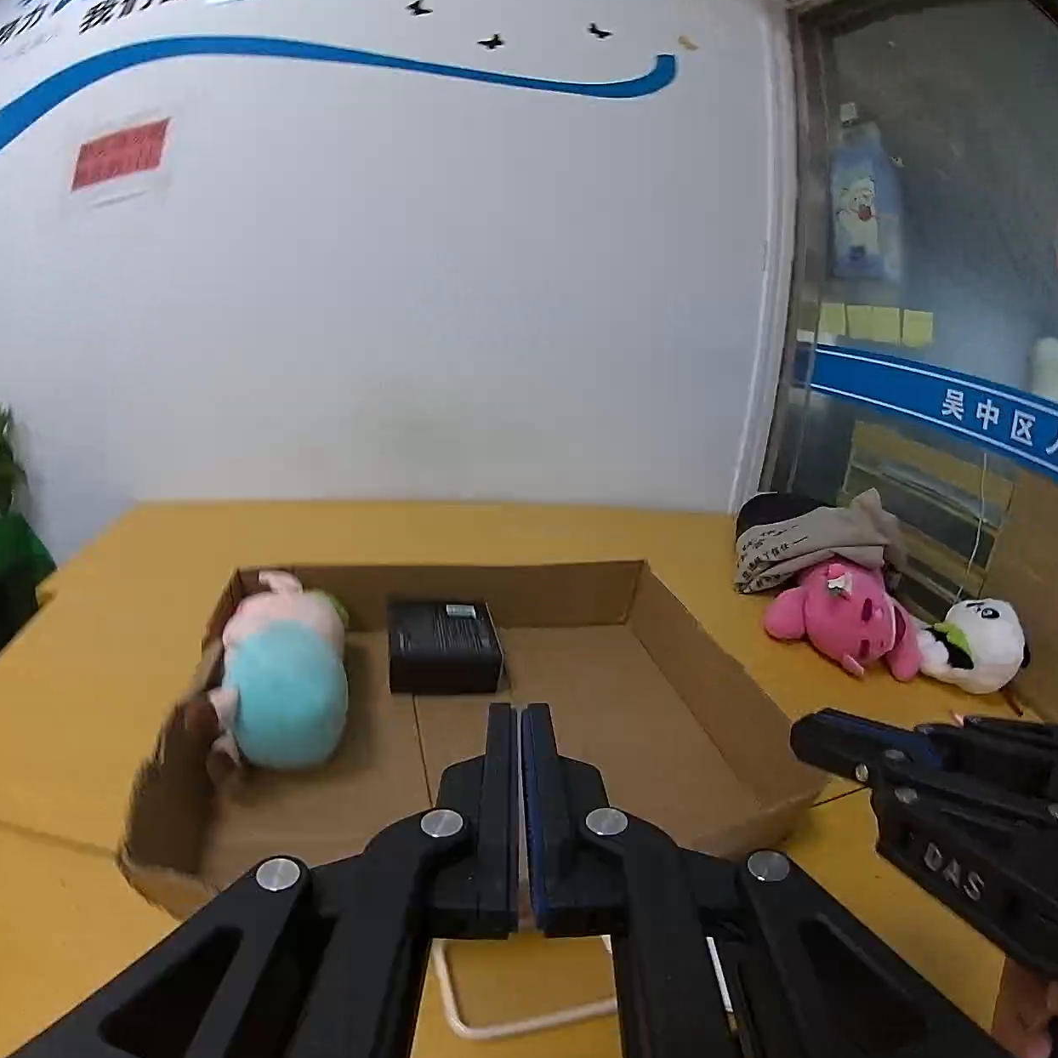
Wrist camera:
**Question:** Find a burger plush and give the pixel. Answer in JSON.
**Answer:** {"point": null}

**Question:** Find a shallow cardboard box. Give the pixel, then the depth in centimetres. Answer in JSON.
**Answer:** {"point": [693, 674], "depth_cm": 48}

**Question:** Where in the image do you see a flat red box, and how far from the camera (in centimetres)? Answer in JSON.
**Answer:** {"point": null, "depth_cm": null}

**Question:** camera to the pink plush at (841,618) distance pls
In centimetres, please. A rough figure will do. Answer in JSON.
**Answer:** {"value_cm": 54}

**Question:** how wide would u say the black carton at (442,645) is
In centimetres, please. A rough figure will do. Answer in JSON.
**Answer:** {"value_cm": 10}

